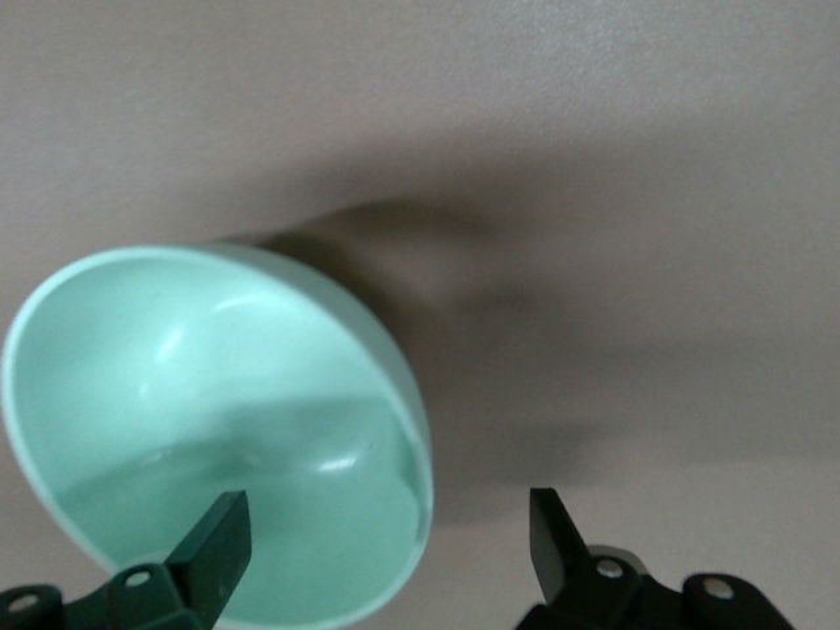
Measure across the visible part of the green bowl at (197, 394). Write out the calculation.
Actual span ≈ 13.3 cm
Edges: (9, 437), (429, 437)
Apparent span = 429 - 9 = 420 px
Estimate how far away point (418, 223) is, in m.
0.168
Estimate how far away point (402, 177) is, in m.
0.163
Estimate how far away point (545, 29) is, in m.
0.139
